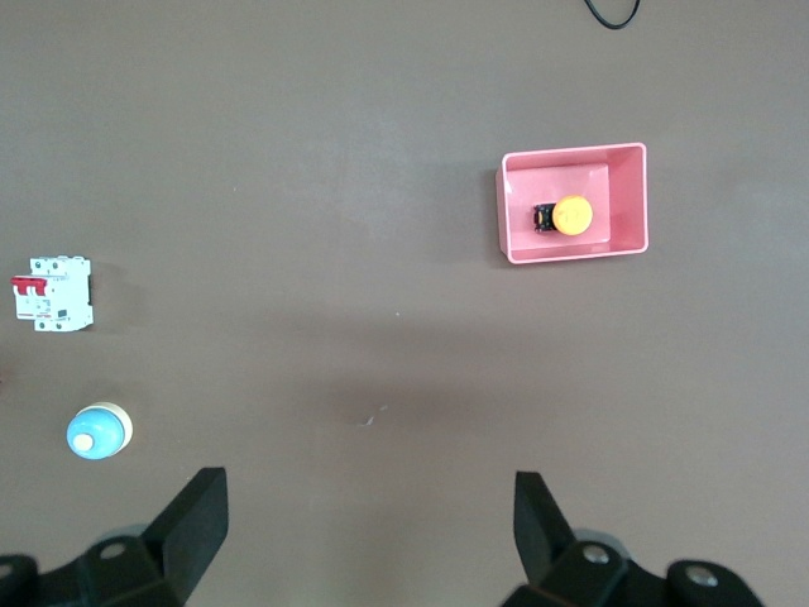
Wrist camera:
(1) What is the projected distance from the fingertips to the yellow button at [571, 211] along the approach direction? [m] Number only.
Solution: 0.327
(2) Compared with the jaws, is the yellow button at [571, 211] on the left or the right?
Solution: right
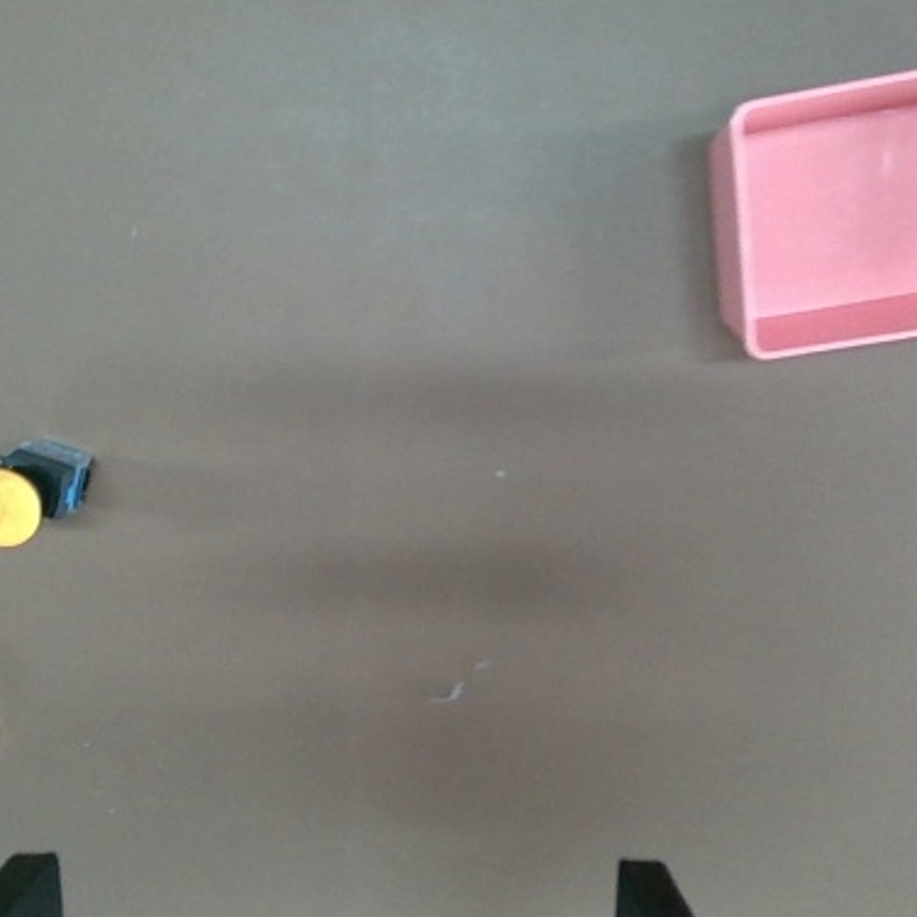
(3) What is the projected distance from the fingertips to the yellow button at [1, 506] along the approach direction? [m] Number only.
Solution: 0.297
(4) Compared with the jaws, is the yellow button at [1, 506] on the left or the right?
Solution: left
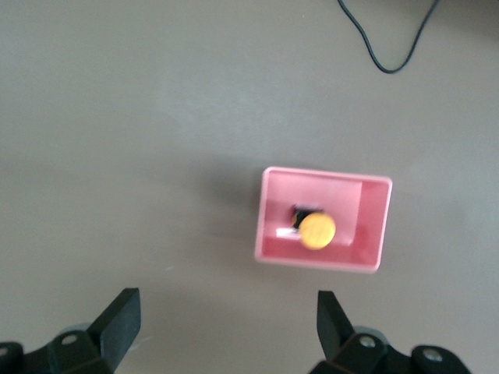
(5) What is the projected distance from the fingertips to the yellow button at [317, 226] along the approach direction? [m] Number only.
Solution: 0.168
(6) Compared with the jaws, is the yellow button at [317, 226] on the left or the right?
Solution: right
